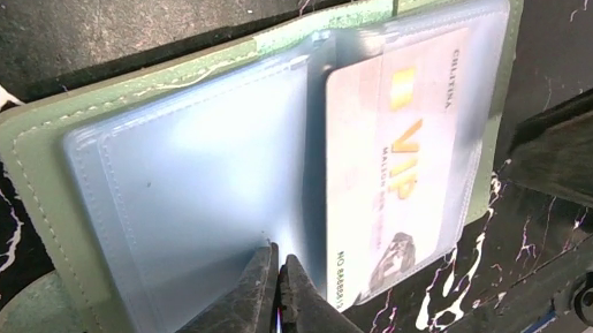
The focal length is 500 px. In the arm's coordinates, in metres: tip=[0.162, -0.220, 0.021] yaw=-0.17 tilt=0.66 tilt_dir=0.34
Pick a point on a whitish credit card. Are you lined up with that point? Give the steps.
Whitish credit card: at (393, 101)
Going straight down, the gripper lands at: (262, 245)
Error right in the picture: about 0.037 m
Error up in the picture: about 0.043 m
Picture right, in the arm's axes = (cos(yaw), sin(yaw)) = (cos(-0.17), sin(-0.17)) = (0.986, -0.169)
Picture up, in the arm's axes = (-sin(yaw), cos(yaw)) = (0.169, 0.986)
Move = error right * picture right + error up * picture up = 0.037 * (0.986, -0.169) + 0.043 * (0.169, 0.986) = (0.044, 0.036) m
New position = tip + move = (0.162, -0.220) + (0.044, 0.036) = (0.206, -0.184) m
Distance to move = sqrt(0.044^2 + 0.036^2) = 0.057 m
Lined up (within 0.02 m)? 0.057 >= 0.02, so no
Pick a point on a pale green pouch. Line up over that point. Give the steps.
Pale green pouch: at (30, 128)
Going straight down, the gripper lands at: (262, 245)
Error right in the picture: about -0.054 m
Error up in the picture: about 0.056 m
Picture right, in the arm's axes = (cos(yaw), sin(yaw)) = (cos(-0.17), sin(-0.17)) = (0.986, -0.169)
Picture up, in the arm's axes = (-sin(yaw), cos(yaw)) = (0.169, 0.986)
Move = error right * picture right + error up * picture up = -0.054 * (0.986, -0.169) + 0.056 * (0.169, 0.986) = (-0.044, 0.064) m
New position = tip + move = (0.162, -0.220) + (-0.044, 0.064) = (0.118, -0.156) m
Distance to move = sqrt((-0.044)^2 + 0.064^2) = 0.078 m
Lined up before moving (within 0.02 m)? 0.078 >= 0.02, so no
